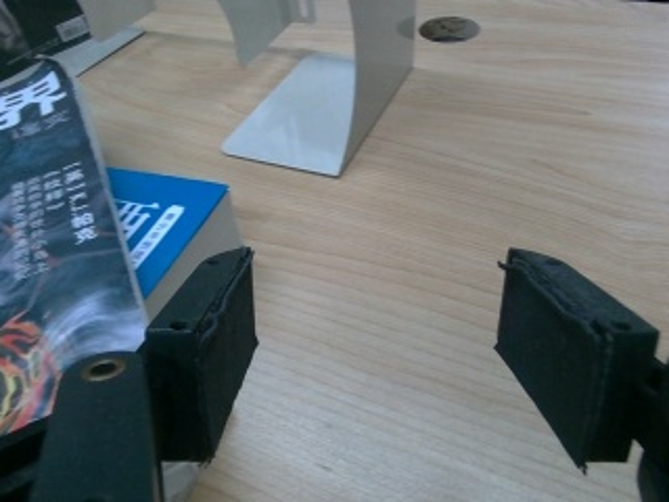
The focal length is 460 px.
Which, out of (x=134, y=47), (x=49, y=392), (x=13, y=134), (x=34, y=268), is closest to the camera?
(x=49, y=392)

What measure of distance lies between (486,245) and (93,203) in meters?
0.171

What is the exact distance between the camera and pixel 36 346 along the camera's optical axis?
13.8 cm

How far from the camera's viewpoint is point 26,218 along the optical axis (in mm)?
179

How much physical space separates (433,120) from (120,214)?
0.190 metres

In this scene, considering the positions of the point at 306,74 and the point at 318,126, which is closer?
the point at 318,126

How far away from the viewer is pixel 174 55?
0.385 meters

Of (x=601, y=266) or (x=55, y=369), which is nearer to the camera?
(x=55, y=369)

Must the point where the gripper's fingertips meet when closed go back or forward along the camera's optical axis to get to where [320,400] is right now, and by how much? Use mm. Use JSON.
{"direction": "forward", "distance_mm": 60}

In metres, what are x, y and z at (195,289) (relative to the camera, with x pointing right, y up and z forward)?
(-0.025, -0.007, 0.083)

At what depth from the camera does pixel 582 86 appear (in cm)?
29.3

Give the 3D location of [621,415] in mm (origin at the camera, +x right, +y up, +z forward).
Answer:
(42, -24, 66)

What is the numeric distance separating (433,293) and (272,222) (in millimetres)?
92

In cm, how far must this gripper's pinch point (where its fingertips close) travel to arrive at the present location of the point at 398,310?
8.7

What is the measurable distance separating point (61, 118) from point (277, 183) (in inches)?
4.44

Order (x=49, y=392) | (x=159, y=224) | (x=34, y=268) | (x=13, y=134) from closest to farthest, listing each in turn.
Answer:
(x=49, y=392) < (x=34, y=268) < (x=159, y=224) < (x=13, y=134)

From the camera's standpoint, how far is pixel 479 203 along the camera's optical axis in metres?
0.233

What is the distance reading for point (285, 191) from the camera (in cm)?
25.5

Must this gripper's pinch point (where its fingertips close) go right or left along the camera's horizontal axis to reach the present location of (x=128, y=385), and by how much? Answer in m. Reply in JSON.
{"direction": "left", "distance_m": 0.038}

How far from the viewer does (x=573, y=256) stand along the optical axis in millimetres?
204

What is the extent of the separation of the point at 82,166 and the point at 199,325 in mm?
163

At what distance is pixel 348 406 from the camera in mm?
170

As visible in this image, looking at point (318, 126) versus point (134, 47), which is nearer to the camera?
point (318, 126)

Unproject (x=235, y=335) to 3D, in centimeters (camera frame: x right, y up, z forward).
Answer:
(-1.8, -1.6, 8.4)

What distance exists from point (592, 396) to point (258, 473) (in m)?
0.126

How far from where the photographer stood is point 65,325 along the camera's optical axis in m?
0.142

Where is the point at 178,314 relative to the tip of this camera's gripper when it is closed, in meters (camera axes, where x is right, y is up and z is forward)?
(-0.036, -0.004, -0.038)
